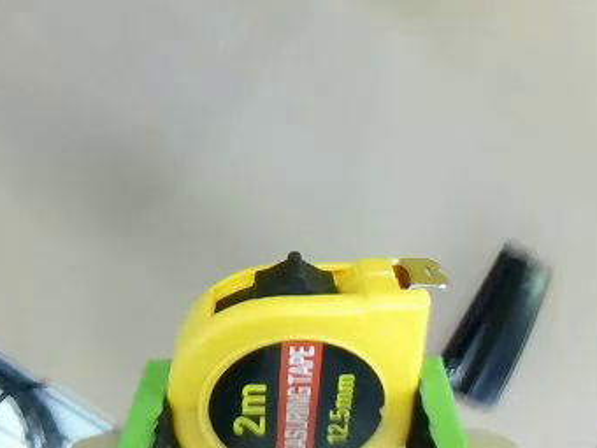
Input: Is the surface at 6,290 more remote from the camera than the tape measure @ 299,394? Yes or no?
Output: yes
